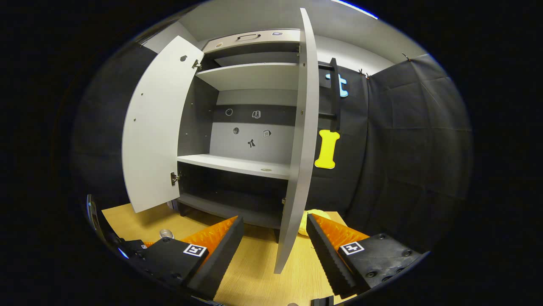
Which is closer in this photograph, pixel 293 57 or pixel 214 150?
pixel 293 57

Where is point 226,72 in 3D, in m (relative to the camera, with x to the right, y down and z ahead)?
(-0.199, -0.417, 0.464)

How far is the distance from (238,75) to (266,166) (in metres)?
0.485

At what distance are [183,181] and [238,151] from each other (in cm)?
34.4

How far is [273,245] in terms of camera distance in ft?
1.672

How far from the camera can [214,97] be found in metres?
0.665

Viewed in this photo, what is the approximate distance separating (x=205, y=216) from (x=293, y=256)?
0.555 metres

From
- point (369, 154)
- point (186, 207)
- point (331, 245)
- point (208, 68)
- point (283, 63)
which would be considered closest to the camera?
point (331, 245)

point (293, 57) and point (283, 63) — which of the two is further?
point (293, 57)

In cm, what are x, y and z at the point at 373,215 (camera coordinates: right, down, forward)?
(75.9, 50.2, 71.3)

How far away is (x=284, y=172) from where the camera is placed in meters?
0.480

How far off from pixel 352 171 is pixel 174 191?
116.4 cm

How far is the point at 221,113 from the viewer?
2.284 feet

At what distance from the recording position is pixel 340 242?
0.075 m

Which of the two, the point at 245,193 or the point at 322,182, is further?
the point at 322,182

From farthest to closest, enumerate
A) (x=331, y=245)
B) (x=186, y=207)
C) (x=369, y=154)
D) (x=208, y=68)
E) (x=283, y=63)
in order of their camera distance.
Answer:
(x=369, y=154) > (x=186, y=207) > (x=208, y=68) > (x=283, y=63) > (x=331, y=245)

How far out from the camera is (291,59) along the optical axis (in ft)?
1.752

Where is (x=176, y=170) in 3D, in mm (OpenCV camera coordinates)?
(-412, 68, 475)

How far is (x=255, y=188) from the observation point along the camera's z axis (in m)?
0.834

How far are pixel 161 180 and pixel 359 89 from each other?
1.505 meters

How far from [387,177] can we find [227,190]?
109.1cm

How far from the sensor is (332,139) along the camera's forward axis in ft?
3.036
